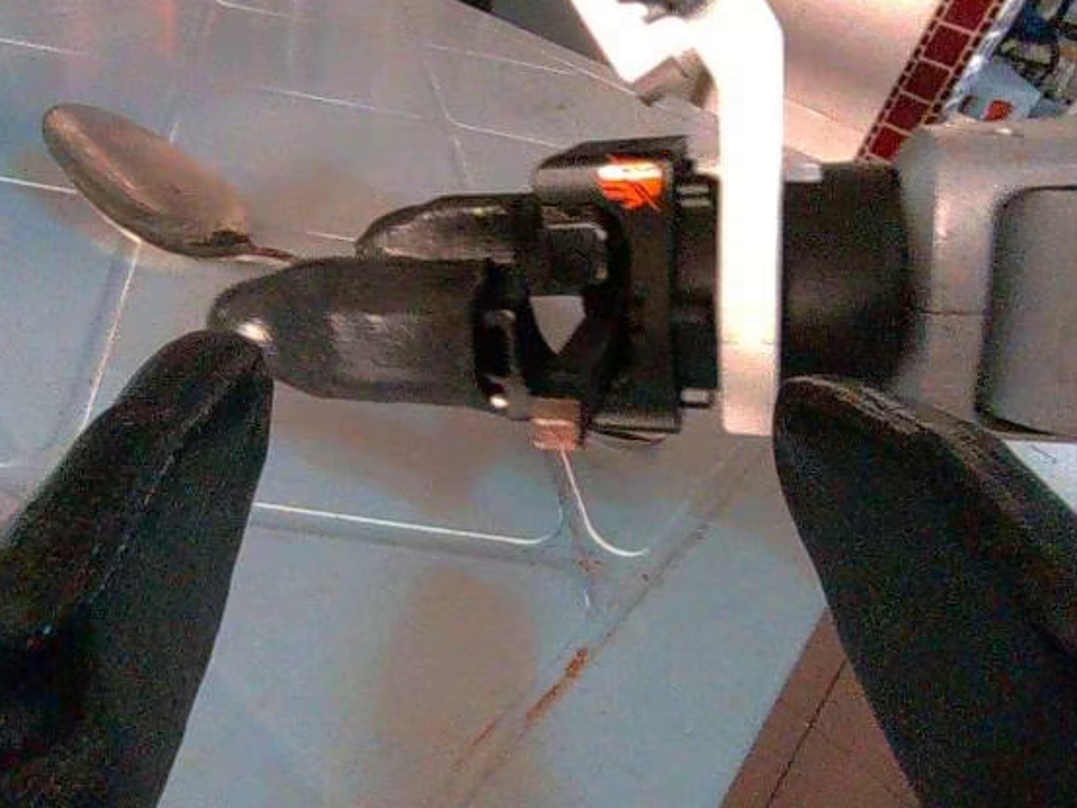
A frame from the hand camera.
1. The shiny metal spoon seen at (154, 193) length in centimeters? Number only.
6.9
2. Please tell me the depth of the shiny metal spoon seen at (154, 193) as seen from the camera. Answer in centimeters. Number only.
21.6
